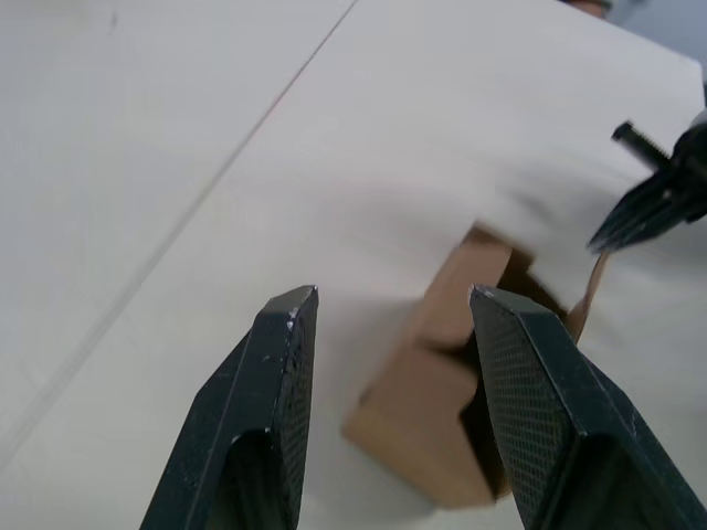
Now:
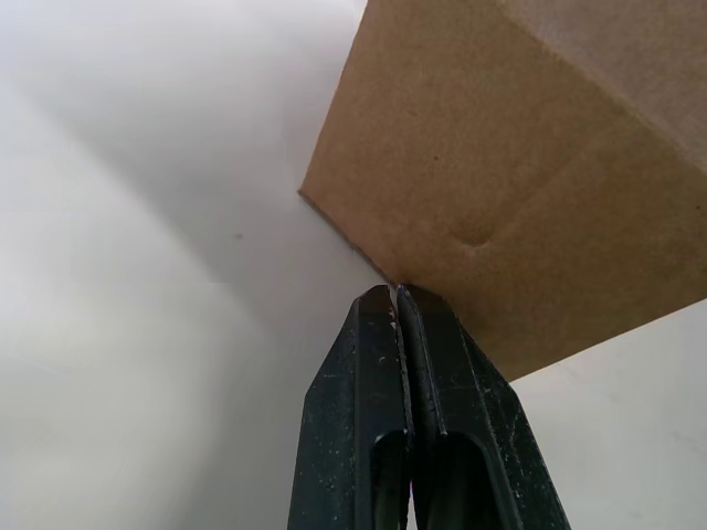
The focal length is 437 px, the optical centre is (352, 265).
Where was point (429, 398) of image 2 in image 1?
on the gripper
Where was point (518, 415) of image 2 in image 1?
on the gripper
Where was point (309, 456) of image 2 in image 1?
on the gripper
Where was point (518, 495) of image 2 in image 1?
on the gripper
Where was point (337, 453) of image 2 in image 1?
on the gripper
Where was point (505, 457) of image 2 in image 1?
on the gripper
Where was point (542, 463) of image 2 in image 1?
on the gripper
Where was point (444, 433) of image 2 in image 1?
on the gripper
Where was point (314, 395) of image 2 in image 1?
on the gripper
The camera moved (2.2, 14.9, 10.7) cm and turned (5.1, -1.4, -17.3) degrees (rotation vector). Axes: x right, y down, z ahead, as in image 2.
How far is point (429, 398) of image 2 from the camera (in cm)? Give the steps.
In image 1: it moves with the camera, so can't triangulate
Depth by eye ≈ 6.1 cm
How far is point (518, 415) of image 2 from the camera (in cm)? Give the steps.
In image 1: it moves with the camera, so can't triangulate
Depth by eye ≈ 6.2 cm
